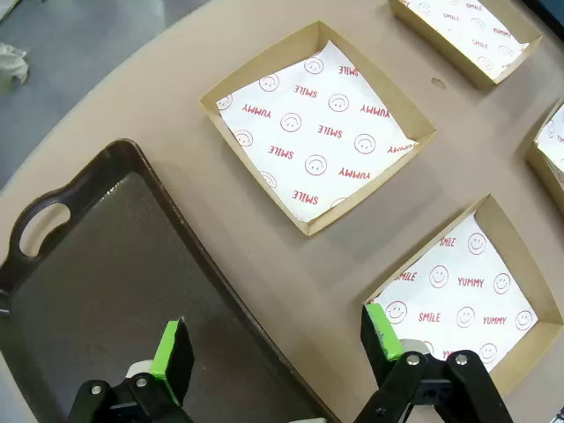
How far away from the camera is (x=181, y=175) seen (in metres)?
0.27

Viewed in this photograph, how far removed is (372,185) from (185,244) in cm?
15.6

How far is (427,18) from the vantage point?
0.27 m

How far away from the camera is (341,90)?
0.26 m

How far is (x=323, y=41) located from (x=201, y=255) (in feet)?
0.70

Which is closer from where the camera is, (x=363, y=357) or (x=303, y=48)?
(x=363, y=357)

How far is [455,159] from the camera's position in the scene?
0.802 ft

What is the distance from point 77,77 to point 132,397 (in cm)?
126.5

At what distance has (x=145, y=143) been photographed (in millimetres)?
277

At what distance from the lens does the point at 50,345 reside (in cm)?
25.2

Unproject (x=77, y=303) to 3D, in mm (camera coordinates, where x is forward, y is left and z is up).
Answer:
(255, 196, -85)

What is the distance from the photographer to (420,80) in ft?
0.85

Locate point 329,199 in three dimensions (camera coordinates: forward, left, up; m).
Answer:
(0.248, -0.038, 0.012)

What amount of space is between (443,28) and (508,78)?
87 mm

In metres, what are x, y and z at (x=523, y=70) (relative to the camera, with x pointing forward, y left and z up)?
(0.251, -0.265, 0.158)

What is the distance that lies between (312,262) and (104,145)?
9.13 inches

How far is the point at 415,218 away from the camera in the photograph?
240 mm

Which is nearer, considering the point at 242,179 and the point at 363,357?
the point at 363,357

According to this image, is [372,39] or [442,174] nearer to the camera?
[442,174]

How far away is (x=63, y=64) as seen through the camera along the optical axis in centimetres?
99.9

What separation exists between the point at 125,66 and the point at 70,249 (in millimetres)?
204
